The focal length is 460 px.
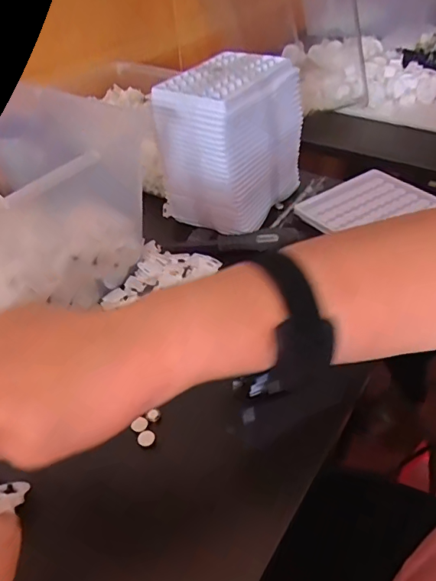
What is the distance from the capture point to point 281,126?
45.4cm

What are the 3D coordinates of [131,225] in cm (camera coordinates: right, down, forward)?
(-8.0, -6.0, 42.4)

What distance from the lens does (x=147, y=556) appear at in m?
0.334

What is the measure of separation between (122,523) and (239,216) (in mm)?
286

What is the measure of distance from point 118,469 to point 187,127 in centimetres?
29.6

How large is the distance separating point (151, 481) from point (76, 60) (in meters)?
0.689

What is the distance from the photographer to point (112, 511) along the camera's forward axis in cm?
34.7

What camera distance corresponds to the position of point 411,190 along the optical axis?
0.503m

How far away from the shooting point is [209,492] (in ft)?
1.152

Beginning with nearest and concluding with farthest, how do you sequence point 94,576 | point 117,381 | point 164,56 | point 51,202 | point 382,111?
point 117,381
point 94,576
point 51,202
point 382,111
point 164,56

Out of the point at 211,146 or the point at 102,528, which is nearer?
the point at 102,528

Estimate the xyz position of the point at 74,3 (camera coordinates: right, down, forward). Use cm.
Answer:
(-21.3, -42.6, 68.1)

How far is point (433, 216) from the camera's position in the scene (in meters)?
0.277

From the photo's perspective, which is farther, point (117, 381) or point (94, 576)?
point (94, 576)

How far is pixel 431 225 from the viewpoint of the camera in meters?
0.271

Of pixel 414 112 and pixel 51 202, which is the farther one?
pixel 414 112

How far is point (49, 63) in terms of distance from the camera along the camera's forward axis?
2.520 feet

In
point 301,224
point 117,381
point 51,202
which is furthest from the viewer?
point 301,224

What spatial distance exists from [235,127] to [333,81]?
297mm

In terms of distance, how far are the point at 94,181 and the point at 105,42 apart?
44.4cm

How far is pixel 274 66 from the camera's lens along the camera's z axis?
1.417ft

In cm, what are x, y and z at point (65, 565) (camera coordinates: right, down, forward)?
(-10.7, 19.3, 32.2)

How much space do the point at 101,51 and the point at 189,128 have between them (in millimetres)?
436
